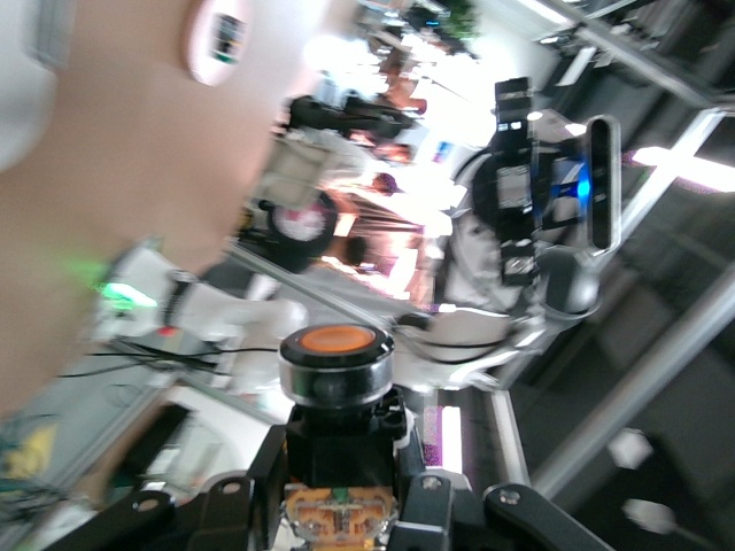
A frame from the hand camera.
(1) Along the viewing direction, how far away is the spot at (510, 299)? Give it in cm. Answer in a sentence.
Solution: Seen from the camera, the spot at (510, 299) lies at a depth of 33.3 cm.
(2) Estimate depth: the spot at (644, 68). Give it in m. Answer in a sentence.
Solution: The distance between the lens and the spot at (644, 68) is 1.076 m.
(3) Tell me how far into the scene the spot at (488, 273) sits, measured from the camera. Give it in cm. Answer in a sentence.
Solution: The camera is separated from the spot at (488, 273) by 33.4 cm.
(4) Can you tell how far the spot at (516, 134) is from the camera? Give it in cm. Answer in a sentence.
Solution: The depth of the spot at (516, 134) is 28.9 cm.
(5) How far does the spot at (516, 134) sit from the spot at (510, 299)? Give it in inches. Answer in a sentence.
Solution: The direct distance between the spot at (510, 299) and the spot at (516, 134) works out to 4.6 in.
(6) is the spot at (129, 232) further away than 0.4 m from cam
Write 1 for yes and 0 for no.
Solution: 1
